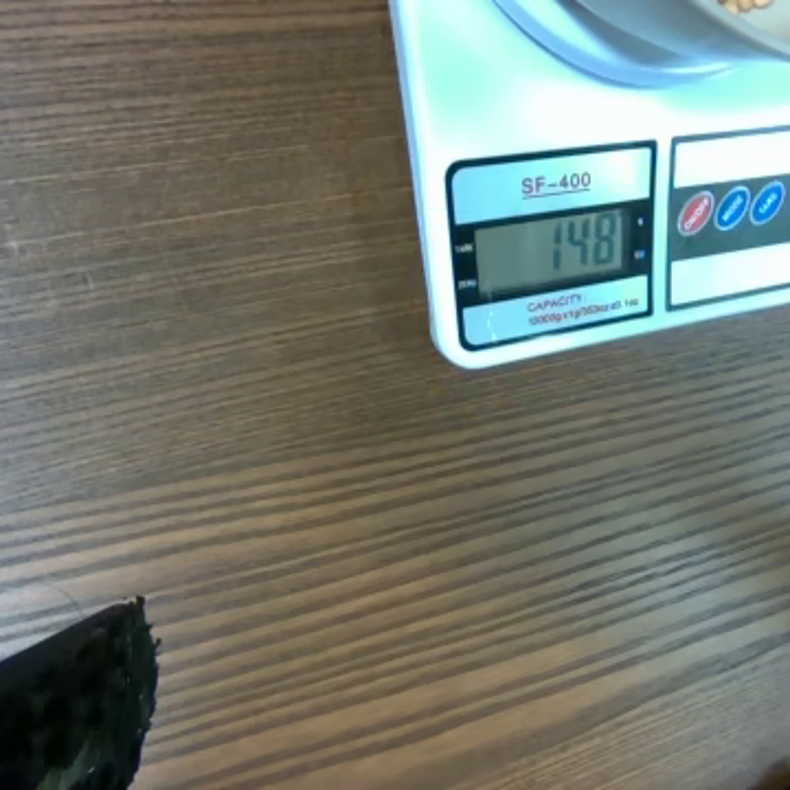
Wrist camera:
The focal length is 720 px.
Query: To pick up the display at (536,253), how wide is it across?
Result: 1.9 cm
